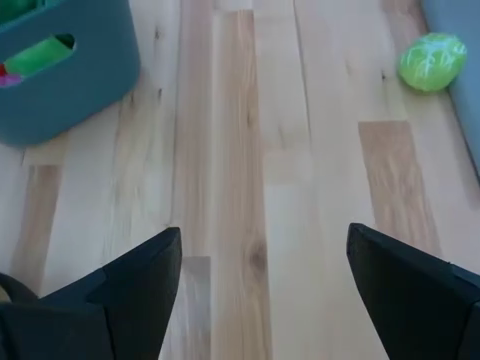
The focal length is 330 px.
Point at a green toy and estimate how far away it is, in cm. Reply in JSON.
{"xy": [433, 60], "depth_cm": 26.7}
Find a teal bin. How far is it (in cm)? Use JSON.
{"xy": [20, 114], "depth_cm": 24.7}
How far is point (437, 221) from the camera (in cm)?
25.7
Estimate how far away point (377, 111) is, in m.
0.297
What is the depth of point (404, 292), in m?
0.075
